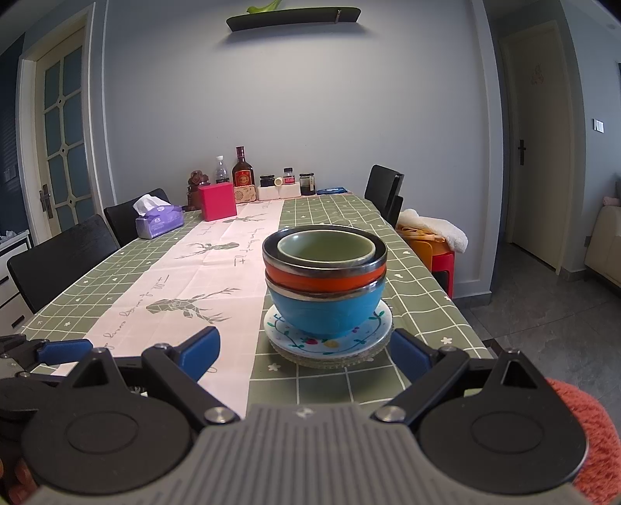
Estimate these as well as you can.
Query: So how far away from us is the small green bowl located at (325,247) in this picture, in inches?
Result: Somewhere near 13 inches.
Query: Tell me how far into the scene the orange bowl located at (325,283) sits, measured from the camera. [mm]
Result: The orange bowl located at (325,283) sits about 253 millimetres away.
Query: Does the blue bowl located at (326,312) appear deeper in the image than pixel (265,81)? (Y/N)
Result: N.
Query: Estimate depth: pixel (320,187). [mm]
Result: Its depth is about 1358 millimetres.
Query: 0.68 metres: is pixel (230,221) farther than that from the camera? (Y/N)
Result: Y.
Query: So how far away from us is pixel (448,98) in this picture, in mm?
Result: The camera is 1190 millimetres from pixel (448,98).
